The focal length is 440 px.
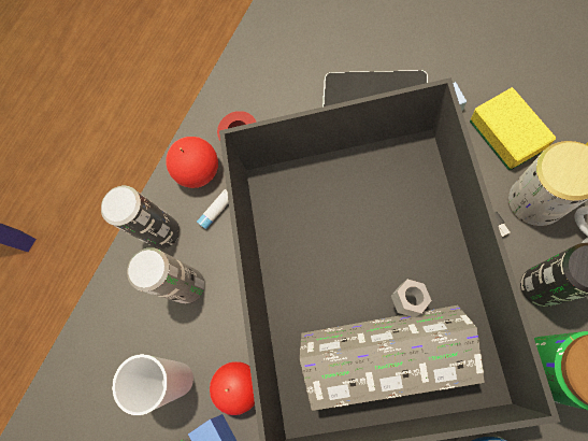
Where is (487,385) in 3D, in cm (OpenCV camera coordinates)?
(24.3, 20.8, 54.6)

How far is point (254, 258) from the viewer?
599 mm

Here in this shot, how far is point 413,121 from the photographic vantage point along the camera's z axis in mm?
624

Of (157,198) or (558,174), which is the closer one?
(558,174)

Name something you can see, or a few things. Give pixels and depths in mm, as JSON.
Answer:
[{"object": "battery", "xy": [214, 210], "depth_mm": 655}, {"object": "box", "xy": [390, 357], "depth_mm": 495}, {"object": "can", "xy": [139, 217], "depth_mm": 553}]

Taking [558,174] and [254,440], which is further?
[254,440]

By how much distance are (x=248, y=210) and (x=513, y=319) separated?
365 millimetres

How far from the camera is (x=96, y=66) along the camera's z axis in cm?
184.8

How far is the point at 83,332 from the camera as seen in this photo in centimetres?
64.6

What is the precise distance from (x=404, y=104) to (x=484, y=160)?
0.511 ft

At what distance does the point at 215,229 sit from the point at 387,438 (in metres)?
0.371

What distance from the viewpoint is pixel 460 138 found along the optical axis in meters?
0.539

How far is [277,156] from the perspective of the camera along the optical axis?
65.7 cm

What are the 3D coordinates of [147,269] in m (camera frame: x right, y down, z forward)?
(-0.174, 0.058, 0.517)

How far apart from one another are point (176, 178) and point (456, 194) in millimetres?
396

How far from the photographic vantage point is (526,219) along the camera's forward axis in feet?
1.936

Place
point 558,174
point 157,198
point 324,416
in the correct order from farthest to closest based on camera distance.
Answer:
point 157,198 → point 324,416 → point 558,174

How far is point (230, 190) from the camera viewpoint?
0.547 metres
